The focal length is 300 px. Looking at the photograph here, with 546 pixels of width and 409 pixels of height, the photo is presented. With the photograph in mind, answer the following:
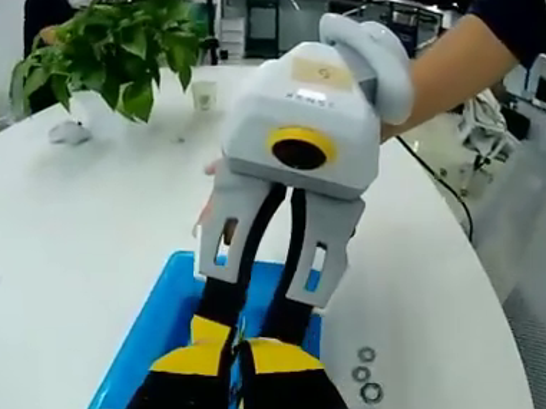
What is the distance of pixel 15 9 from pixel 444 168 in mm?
4323

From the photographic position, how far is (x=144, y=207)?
0.378 metres

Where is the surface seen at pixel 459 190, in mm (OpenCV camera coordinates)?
(1440, -106, 2000)

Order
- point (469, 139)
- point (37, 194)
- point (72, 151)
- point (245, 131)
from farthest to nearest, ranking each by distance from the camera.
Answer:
point (469, 139) > point (72, 151) > point (37, 194) > point (245, 131)

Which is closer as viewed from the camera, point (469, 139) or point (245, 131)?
point (245, 131)

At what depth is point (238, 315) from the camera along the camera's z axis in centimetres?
15.2

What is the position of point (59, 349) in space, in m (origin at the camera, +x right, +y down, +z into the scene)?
(-0.177, 0.126, 0.188)

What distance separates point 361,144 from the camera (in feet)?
0.384

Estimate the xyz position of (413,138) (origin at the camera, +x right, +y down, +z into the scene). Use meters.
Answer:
(1.613, -0.733, 3.117)

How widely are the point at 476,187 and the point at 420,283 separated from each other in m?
2.320

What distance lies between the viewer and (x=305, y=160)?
0.126 metres

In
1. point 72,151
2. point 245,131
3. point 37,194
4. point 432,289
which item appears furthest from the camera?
point 72,151

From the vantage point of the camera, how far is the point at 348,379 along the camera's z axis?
20.3 centimetres

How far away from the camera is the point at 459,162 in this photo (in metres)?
2.470

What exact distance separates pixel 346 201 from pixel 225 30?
6.731 metres

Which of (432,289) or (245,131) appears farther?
(432,289)

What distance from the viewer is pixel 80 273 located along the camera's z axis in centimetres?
26.6

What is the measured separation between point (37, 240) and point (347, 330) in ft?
1.221

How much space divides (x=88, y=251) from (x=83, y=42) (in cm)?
36.5

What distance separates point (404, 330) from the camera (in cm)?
24.2

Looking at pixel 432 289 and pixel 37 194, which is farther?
pixel 37 194

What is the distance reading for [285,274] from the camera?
0.158 metres
